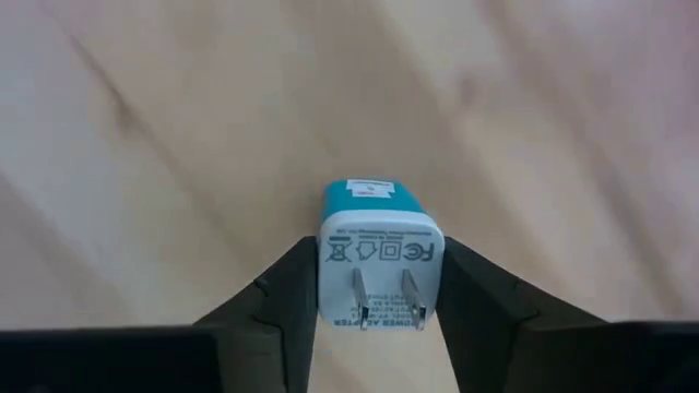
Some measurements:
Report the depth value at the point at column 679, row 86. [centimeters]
15.7 cm.
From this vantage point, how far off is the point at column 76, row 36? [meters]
0.123 m.
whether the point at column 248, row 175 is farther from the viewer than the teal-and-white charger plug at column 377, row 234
Yes.
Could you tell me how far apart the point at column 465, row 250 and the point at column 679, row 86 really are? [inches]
5.8 in.
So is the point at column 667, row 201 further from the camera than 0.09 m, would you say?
Yes.
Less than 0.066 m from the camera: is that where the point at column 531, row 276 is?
No.
